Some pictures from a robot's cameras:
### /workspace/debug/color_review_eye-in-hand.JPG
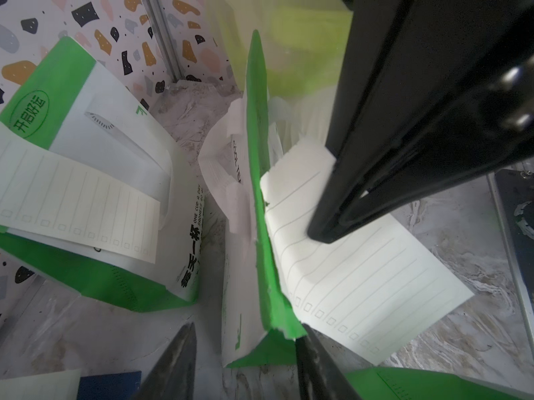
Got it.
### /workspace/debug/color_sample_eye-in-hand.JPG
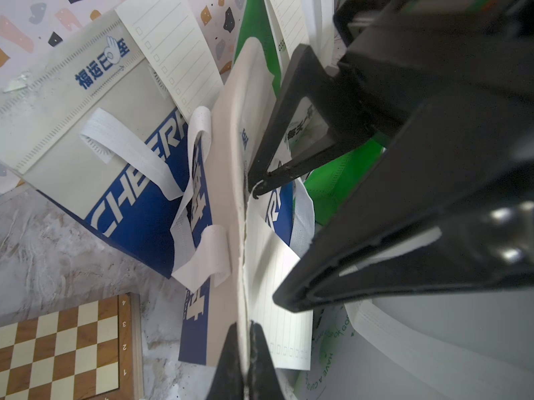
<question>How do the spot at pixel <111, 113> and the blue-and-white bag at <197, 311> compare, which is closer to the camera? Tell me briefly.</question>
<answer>The blue-and-white bag at <197, 311> is nearer.</answer>
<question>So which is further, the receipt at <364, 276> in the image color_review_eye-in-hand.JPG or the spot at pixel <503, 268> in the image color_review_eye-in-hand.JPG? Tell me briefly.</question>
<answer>The spot at pixel <503, 268> in the image color_review_eye-in-hand.JPG is more distant.</answer>
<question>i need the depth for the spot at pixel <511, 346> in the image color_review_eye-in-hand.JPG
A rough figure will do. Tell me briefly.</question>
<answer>About 31 cm.</answer>
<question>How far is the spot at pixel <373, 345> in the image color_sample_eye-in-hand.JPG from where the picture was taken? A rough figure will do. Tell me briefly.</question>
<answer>Roughly 17 cm.</answer>
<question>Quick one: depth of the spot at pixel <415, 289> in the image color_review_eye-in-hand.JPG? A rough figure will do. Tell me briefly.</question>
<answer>Maybe 12 cm.</answer>
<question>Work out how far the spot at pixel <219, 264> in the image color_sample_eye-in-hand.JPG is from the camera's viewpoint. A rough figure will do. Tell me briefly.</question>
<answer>Looks like 11 cm.</answer>
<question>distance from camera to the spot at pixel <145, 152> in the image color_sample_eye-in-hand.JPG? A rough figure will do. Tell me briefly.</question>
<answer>The camera is 20 cm from the spot at pixel <145, 152> in the image color_sample_eye-in-hand.JPG.</answer>
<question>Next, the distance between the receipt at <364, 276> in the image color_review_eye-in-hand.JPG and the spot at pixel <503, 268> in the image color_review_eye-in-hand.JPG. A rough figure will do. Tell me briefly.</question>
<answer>39 cm or so.</answer>
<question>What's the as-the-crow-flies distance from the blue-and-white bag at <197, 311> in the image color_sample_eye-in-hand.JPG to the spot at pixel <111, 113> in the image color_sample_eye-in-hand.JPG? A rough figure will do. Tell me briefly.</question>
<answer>Approximately 16 cm.</answer>
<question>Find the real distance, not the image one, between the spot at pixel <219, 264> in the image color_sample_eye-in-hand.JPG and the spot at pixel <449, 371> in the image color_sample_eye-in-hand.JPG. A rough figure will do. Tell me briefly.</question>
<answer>Roughly 14 cm.</answer>
